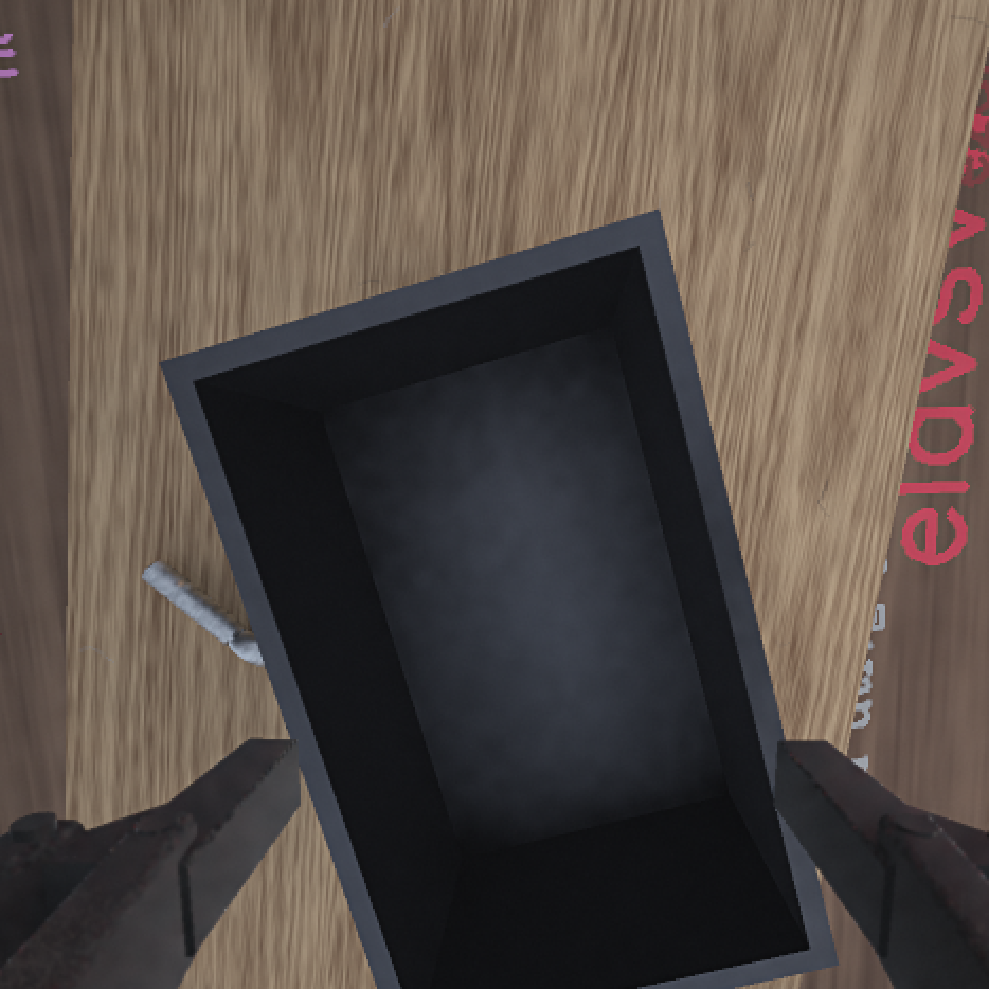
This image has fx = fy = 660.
Input: Approach-axis distance from fingertips to the bin at column 513, row 638, please. [millimeters] Reply in plain English.
Output: The forward offset of the bin at column 513, row 638 from the gripper's fingertips along the approach axis is 102 millimeters.
Input: In the end effector's frame, what displacement reaches the drill bit at column 204, row 610? [millimeters] Reply in plain English.
Output: Measured from the fingertips in the gripper frame, the drill bit at column 204, row 610 lies 107 millimeters to the left, 6 millimeters up and 100 millimeters forward.
Input: What translation of the gripper, in its own frame, lands the fingertips on pixel column 718, row 278? [millimeters] Reply in plain English.
Output: Relative to the gripper's fingertips, pixel column 718, row 278 is positioned 55 millimeters to the right, 108 millimeters up and 103 millimeters forward.
Input: What depth does the camera see pixel column 924, row 653 at? [millimeters] Reply in plain English.
Output: The camera's distance to pixel column 924, row 653 comes out to 214 millimeters.
Input: I want to know the distance between the gripper fingertips and pixel column 229, row 528. [millimeters] Reply in plain English.
Output: Distance from the claw tips to pixel column 229, row 528 is estimated at 82 millimeters.
